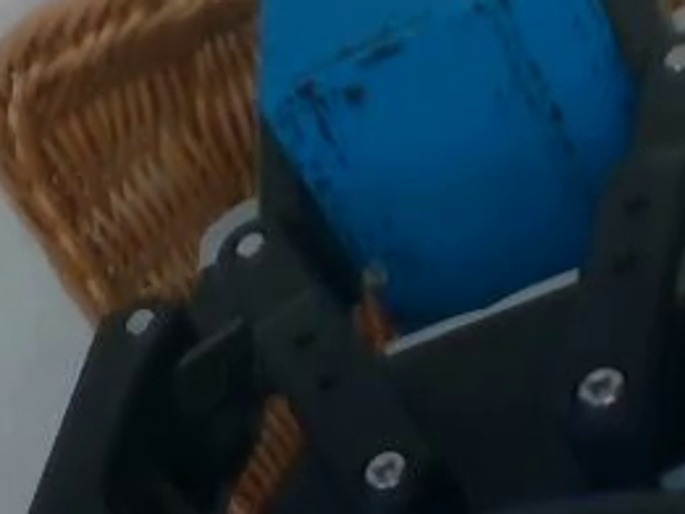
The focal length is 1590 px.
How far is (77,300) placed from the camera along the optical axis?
0.405m

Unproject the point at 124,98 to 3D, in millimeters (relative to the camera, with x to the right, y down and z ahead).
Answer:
(-56, -41, 406)

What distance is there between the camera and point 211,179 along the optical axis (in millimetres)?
430

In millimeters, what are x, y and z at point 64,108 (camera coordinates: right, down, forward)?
(-68, -36, 389)

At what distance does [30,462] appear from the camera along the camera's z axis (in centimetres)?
51.1

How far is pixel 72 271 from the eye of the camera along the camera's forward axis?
1.305 feet

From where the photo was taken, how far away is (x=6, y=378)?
493 millimetres

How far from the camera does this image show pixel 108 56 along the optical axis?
37.1 centimetres

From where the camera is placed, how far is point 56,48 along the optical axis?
1.205 ft

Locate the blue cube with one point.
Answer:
(444, 85)

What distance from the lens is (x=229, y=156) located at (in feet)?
1.406
